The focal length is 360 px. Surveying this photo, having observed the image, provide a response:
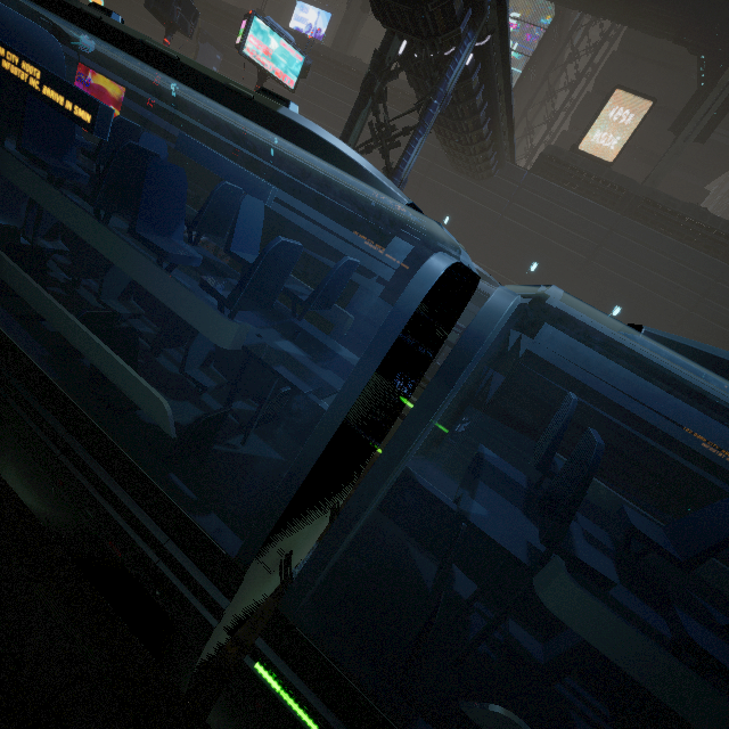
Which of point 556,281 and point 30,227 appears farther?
point 556,281

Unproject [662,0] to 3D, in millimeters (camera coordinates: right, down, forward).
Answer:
(17276, -21108, 21141)

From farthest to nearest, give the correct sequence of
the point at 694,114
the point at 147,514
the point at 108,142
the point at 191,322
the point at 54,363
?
the point at 694,114 > the point at 108,142 > the point at 54,363 > the point at 147,514 > the point at 191,322

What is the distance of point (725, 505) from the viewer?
3.20 metres

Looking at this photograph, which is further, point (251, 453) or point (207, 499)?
point (251, 453)

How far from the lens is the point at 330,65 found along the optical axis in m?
27.4

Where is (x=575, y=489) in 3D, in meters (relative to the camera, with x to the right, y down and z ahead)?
(1.29, 0.76, 2.22)

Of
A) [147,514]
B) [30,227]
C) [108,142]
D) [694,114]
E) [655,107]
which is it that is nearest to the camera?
[147,514]

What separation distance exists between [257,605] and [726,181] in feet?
229

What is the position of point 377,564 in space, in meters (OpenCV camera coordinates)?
(0.16, 2.38, 4.33)

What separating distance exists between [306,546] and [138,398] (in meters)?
3.05

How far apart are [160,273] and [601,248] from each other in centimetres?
2532

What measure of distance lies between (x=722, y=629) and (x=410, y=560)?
2.95 meters

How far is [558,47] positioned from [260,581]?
4693 cm

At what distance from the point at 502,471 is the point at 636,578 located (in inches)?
54.7

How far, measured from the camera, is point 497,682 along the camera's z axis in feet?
12.4

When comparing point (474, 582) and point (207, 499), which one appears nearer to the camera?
point (207, 499)

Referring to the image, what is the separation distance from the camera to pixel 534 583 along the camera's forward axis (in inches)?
88.2

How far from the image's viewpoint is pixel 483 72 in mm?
13773

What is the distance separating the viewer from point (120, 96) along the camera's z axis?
35.4 metres

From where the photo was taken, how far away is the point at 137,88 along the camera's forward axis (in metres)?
34.4

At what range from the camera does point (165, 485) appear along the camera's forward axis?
2963mm

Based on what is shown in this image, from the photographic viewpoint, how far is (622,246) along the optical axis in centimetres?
2134
